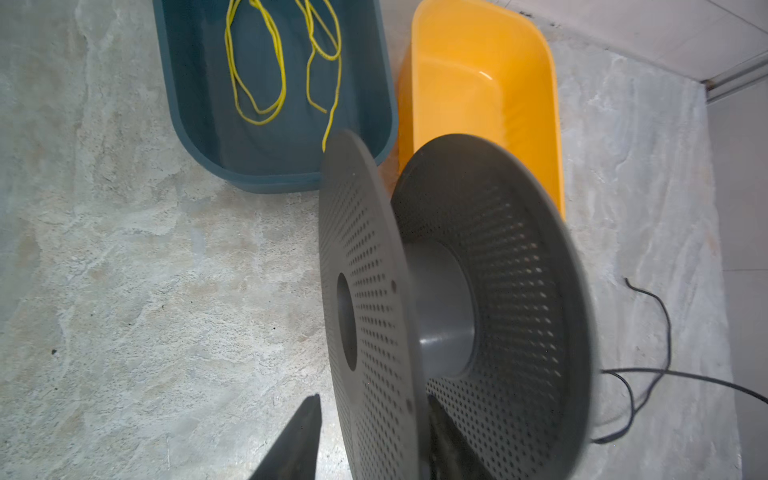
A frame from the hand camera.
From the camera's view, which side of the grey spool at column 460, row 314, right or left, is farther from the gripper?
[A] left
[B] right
B

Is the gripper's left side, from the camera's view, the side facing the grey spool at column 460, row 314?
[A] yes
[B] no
B

